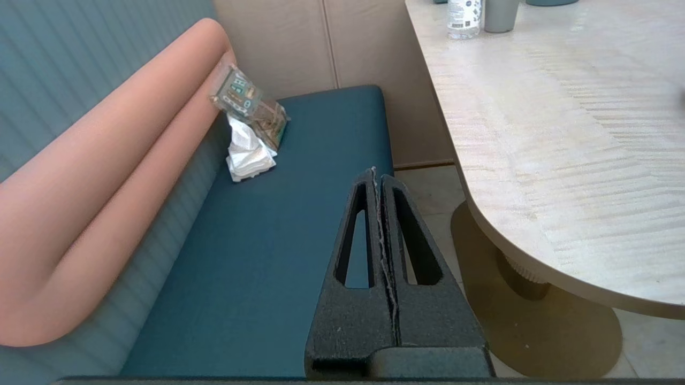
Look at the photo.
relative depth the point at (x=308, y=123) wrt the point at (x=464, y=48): 56.7 centimeters
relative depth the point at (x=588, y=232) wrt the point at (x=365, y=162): -73.5 centimeters
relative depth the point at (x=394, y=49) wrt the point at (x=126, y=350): 72.0 centimeters
